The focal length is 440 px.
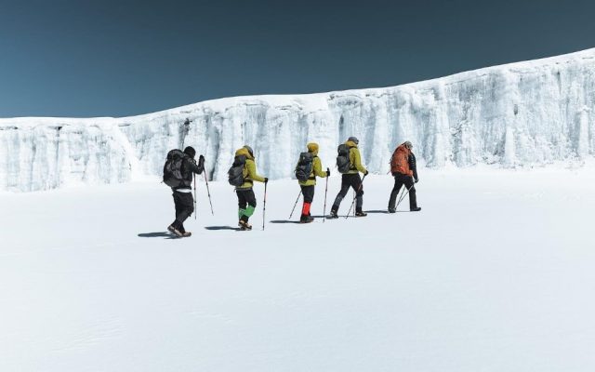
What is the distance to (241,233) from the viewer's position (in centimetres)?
802

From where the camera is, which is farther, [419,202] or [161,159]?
[161,159]

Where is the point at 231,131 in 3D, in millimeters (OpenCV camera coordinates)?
(-6668, -5533, 44969)

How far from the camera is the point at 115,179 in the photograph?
1838 inches

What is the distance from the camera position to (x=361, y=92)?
4144cm

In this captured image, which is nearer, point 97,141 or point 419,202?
point 419,202

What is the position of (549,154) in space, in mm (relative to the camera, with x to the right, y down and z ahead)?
(18122, -2236, 31734)

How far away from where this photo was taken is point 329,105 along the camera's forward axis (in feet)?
140

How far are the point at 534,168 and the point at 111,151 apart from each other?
40028mm

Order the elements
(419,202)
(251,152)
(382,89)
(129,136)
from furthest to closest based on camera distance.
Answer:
(129,136)
(382,89)
(419,202)
(251,152)

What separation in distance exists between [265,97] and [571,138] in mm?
27014

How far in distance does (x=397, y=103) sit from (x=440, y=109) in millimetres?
3963

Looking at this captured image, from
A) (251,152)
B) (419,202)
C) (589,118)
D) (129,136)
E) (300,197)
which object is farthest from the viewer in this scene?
(129,136)

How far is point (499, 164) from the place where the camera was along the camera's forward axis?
3238 cm

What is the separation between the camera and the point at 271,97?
4469 cm

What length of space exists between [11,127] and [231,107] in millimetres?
24311

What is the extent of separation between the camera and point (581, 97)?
31656 mm

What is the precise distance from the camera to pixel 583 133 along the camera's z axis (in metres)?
30.5

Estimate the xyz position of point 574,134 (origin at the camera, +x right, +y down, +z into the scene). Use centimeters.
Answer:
(1945, -363, 3108)

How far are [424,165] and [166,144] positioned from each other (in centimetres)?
2713

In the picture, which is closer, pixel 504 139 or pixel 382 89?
pixel 504 139

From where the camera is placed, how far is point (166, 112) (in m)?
48.3

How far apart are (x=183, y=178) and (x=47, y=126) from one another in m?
47.8
